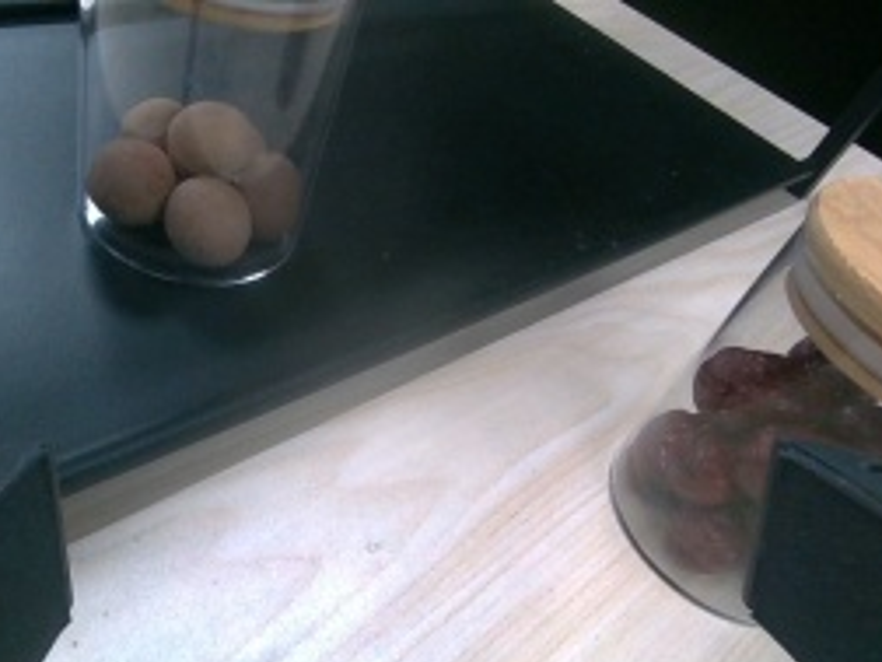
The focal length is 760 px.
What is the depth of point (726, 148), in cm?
35.0
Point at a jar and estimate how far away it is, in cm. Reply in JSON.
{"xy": [211, 75], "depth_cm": 16.4}
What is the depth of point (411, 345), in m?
0.212
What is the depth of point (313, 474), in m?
0.190
